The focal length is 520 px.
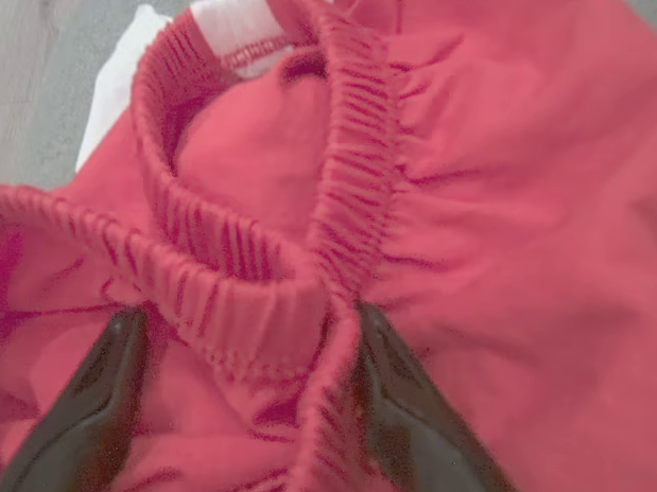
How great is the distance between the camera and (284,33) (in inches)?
4.87

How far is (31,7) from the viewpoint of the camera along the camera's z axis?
0.746m

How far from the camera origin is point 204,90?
0.129 m

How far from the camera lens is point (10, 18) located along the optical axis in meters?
0.751
